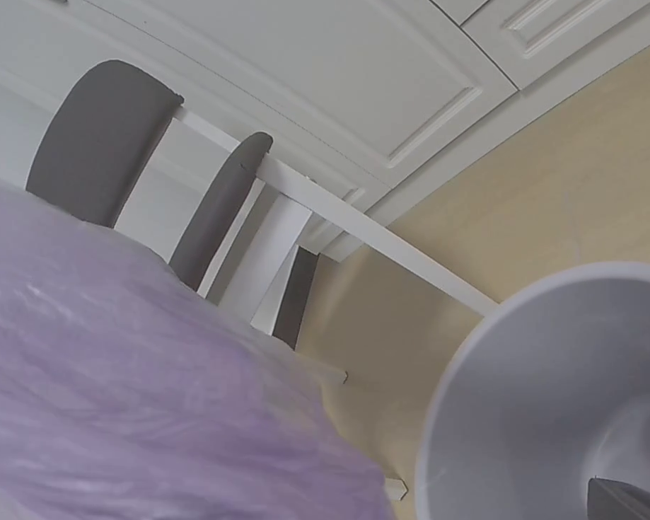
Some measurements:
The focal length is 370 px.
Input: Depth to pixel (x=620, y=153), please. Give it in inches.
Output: Pixel (x=620, y=153) sits about 18 inches away.
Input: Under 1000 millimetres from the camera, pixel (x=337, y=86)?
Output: yes
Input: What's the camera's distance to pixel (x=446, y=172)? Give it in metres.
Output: I'd say 0.87 metres.
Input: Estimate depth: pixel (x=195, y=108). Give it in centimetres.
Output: Looks like 88 centimetres.
